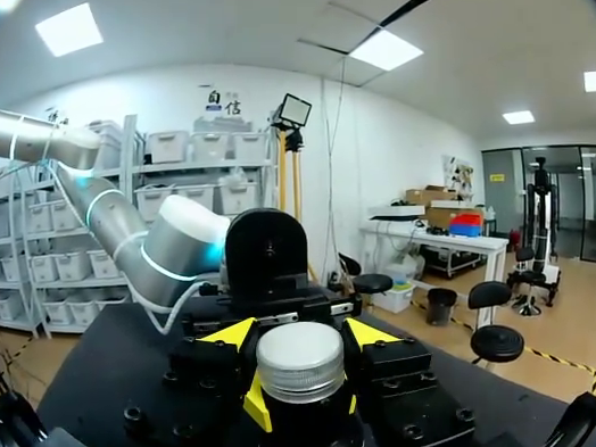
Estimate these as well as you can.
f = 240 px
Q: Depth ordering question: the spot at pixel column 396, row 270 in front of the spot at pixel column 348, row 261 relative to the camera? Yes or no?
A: No.
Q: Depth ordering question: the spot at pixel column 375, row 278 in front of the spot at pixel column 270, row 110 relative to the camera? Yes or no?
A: Yes.
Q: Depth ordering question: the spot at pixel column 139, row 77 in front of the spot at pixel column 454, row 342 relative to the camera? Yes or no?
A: No.
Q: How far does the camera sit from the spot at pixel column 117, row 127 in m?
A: 1.42 meters.
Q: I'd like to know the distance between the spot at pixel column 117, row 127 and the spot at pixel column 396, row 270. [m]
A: 3.09 meters.
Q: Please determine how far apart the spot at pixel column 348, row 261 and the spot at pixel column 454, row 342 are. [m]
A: 1.04 meters.
